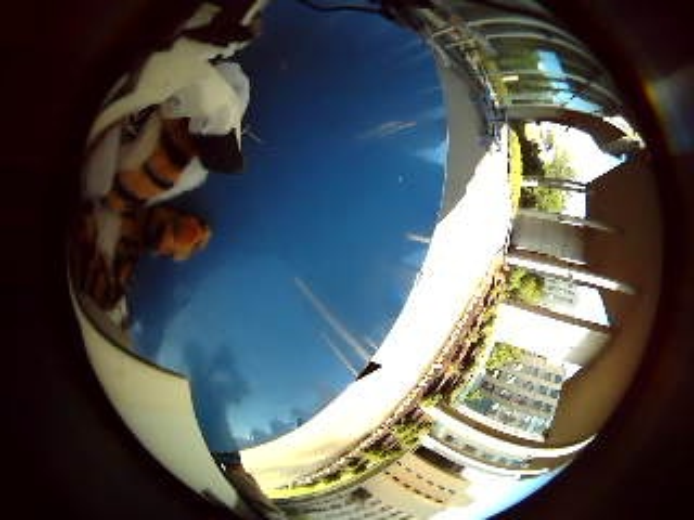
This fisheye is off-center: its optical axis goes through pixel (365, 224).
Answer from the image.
Operator: i need the depth for the surface at 402,141
(Unit: centimetres)
Robot: 16.8
Operator: i need the depth for the surface at 241,170
(Unit: centimetres)
Robot: 8.0
Operator: i need the depth for the surface at 465,109
(Unit: centimetres)
Robot: 204.0
